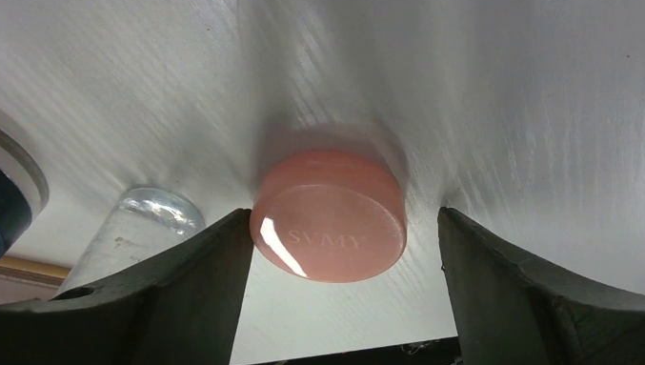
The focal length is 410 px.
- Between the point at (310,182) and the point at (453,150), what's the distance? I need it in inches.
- Measured in 3D, the distance from the point at (310,182) to the point at (453,150) is 1.9 in.
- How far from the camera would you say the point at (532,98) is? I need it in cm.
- The point at (532,98) appears at a camera distance of 11.4 cm.
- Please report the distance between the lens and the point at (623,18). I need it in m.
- In camera coordinates, the point at (623,18) has a depth of 0.096 m.
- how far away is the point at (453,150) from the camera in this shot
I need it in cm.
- Looking through the camera, the point at (453,150) is about 13.1 cm away.
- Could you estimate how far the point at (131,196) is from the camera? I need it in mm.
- In camera coordinates, the point at (131,196) has a depth of 162 mm.
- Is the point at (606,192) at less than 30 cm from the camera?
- Yes
